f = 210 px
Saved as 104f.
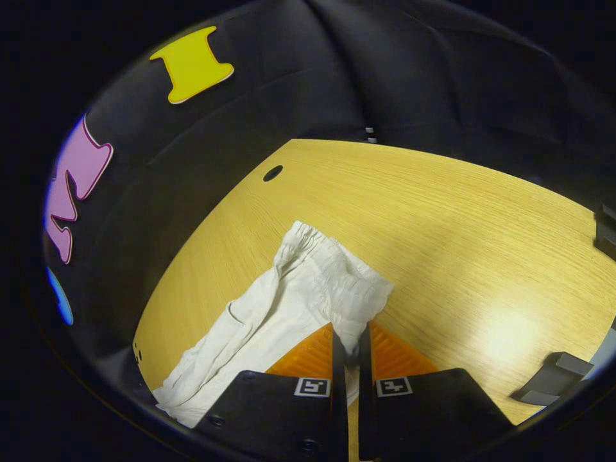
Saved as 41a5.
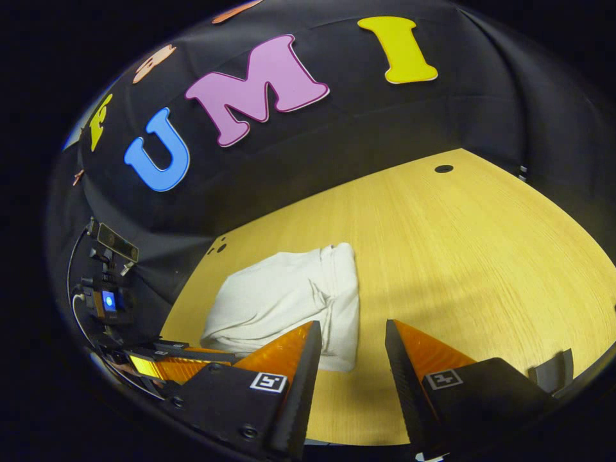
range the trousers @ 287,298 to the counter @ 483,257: 324 millimetres
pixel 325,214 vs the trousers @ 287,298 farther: pixel 325,214
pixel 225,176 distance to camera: 692 millimetres
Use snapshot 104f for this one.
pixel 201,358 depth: 198 millimetres
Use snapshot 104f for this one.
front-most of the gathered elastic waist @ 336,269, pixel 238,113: the gathered elastic waist @ 336,269
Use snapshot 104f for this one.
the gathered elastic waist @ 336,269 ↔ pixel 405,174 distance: 166 millimetres
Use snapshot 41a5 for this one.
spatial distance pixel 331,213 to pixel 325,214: 19 millimetres
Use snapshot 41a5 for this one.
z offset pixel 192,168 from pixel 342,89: 224 millimetres
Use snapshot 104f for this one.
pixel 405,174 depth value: 233 millimetres
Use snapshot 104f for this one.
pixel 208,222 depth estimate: 499 millimetres
